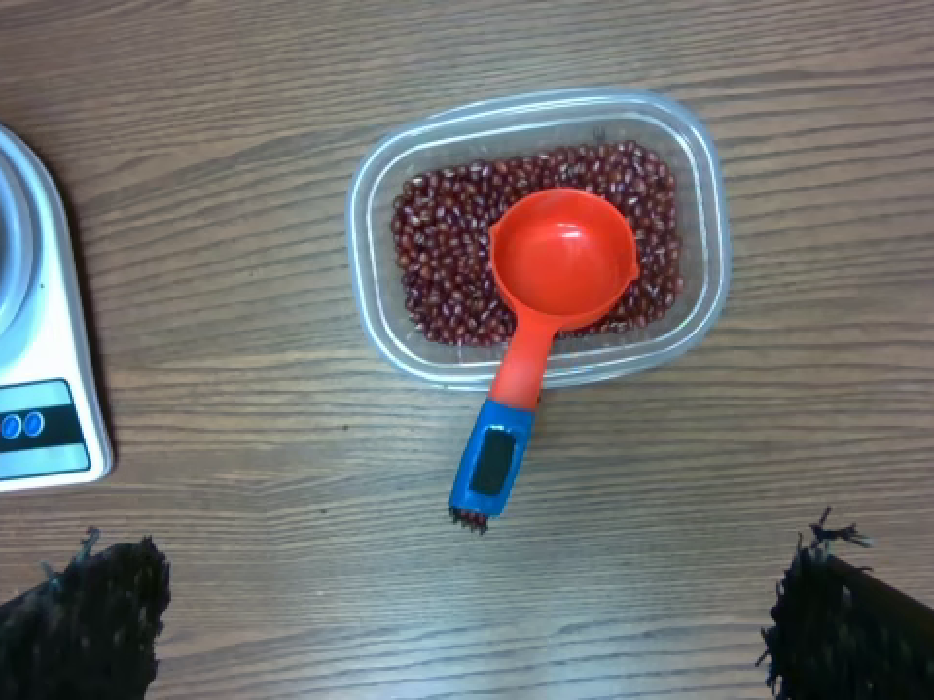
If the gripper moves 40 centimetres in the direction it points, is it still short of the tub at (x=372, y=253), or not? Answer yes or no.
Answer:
No
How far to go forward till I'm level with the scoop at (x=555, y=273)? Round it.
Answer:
20 centimetres
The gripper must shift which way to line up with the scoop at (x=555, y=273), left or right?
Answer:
Right
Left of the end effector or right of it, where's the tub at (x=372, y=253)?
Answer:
Left
